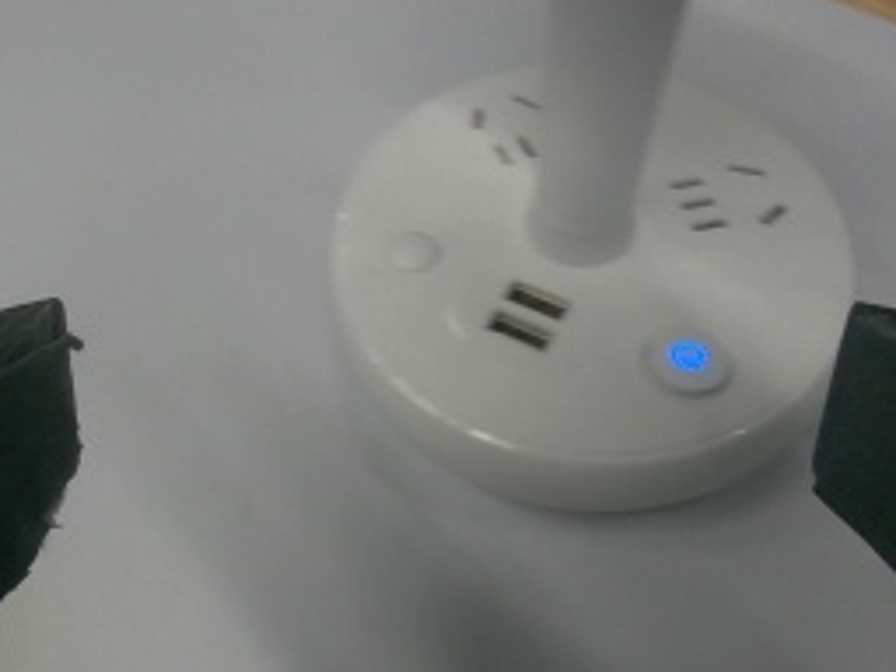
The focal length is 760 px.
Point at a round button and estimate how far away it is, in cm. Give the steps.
Position in the image: (691, 365)
Opposite edges: (649, 364), (729, 364)
Apparent size = 729 - 649 = 80 px
Actual size ≈ 1.5 cm
Depth = focal length * actual size / apparent size = 760 * 1.5 / 80 = 14.2 cm
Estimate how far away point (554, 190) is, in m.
0.158
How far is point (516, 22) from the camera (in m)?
0.265
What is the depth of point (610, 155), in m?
0.144
